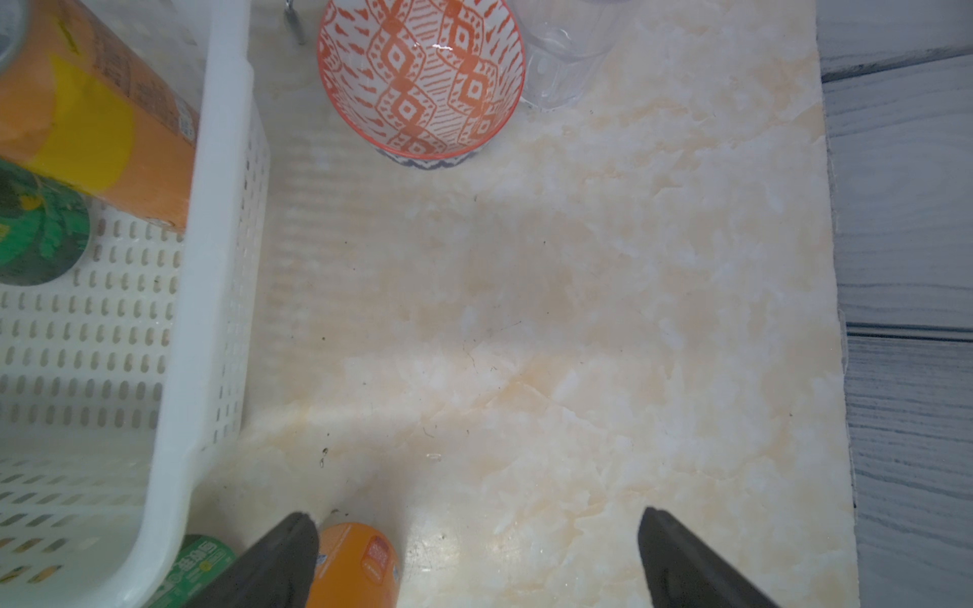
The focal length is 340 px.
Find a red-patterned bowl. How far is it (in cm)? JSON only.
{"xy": [420, 64], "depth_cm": 23.2}
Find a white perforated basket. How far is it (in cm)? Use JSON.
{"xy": [123, 343], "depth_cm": 21.1}
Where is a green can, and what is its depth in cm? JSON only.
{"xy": [204, 558], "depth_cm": 18.9}
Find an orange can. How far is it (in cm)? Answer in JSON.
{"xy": [356, 571], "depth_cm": 17.6}
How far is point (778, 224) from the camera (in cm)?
26.7
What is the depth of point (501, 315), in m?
0.239
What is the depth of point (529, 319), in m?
0.241
